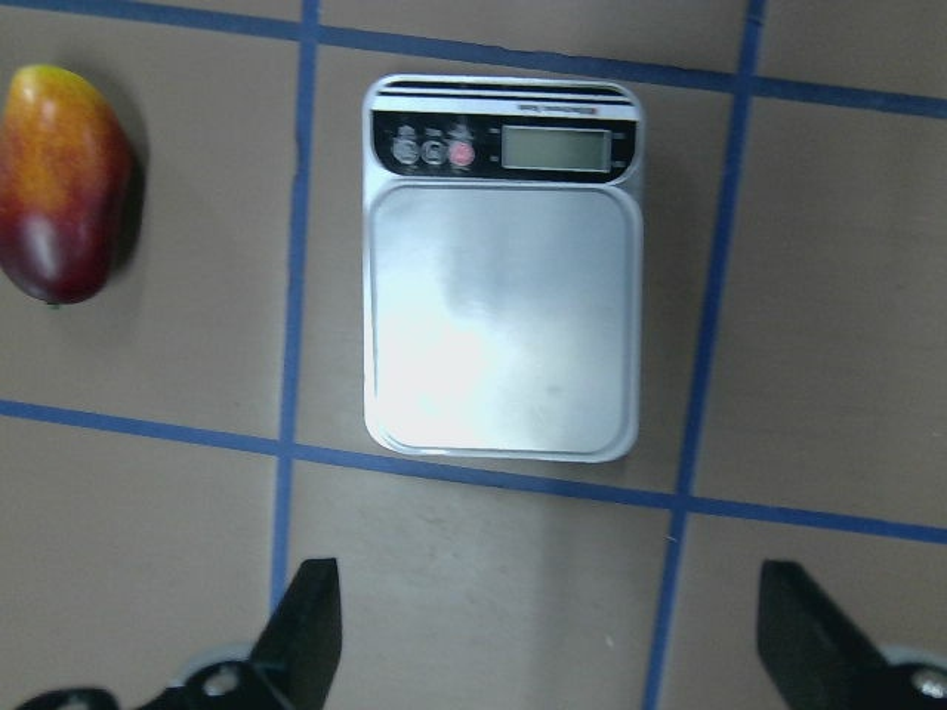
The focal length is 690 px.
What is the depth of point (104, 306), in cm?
40.9
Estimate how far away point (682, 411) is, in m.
0.416
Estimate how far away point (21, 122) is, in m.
0.344
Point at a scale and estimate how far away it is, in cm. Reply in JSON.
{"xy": [500, 210], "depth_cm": 36.8}
